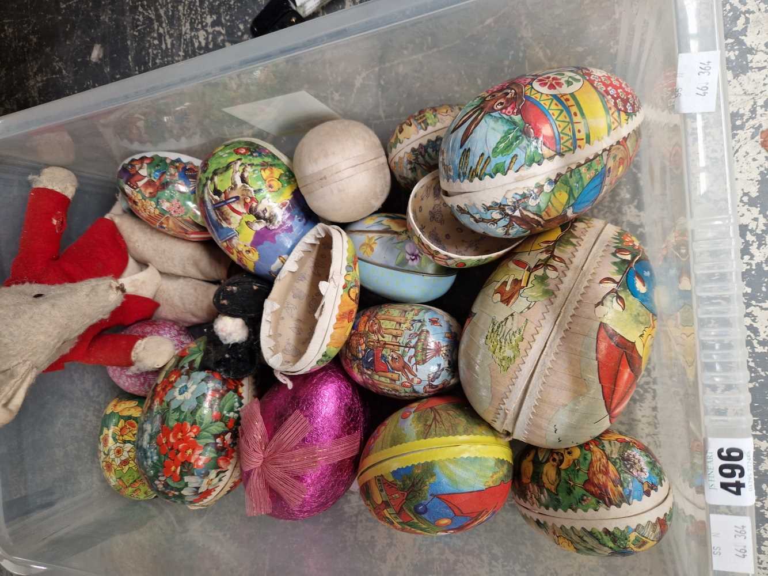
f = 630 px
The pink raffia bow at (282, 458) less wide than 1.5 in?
no
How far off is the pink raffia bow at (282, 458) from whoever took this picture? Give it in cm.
47.9
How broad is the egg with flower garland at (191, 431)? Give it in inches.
3.1
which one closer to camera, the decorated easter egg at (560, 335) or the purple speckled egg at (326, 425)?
decorated easter egg
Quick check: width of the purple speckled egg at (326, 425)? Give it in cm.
7.6
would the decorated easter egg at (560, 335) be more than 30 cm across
no
